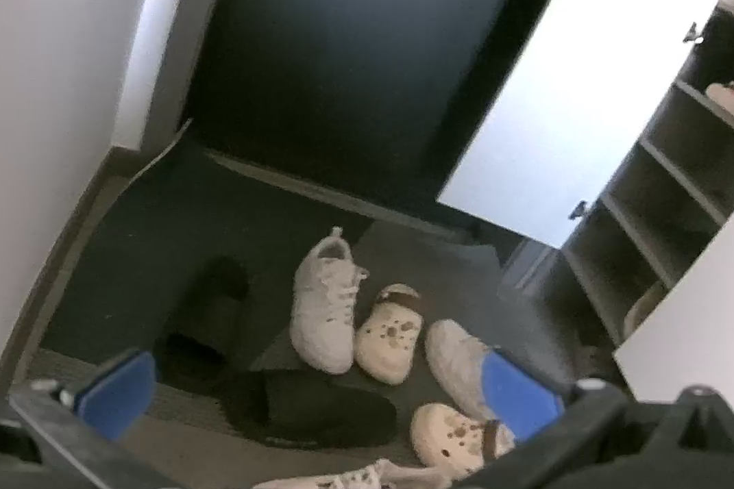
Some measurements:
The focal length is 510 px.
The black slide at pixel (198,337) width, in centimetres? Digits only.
10.5
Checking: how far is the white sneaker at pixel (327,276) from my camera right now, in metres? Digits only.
0.885
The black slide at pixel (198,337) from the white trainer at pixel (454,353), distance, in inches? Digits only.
18.7
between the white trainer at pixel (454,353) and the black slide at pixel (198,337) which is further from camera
white trainer
